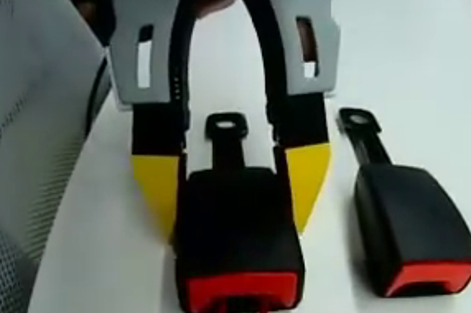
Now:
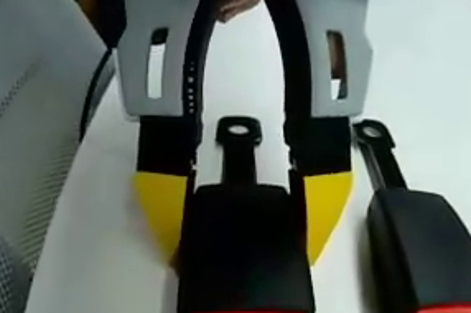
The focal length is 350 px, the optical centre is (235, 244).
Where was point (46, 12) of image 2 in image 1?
[48, 24]
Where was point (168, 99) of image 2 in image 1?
[157, 88]
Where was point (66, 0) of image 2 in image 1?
[70, 12]
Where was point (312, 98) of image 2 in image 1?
[287, 78]
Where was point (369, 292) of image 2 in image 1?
[358, 259]
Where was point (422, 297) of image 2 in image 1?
[405, 254]
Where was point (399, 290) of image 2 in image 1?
[384, 251]
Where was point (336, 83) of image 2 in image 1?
[310, 64]
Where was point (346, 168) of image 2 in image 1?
[324, 140]
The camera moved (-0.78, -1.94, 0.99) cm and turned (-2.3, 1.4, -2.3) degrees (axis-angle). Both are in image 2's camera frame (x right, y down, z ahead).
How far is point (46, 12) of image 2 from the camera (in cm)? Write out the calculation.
Same point in image 1: (48, 24)
Lens distortion: too large to triangulate
Estimated depth ~ 20.6 cm
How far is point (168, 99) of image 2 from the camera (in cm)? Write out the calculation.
Same point in image 1: (157, 88)
Lens distortion: too large to triangulate
Estimated depth ~ 12.5 cm
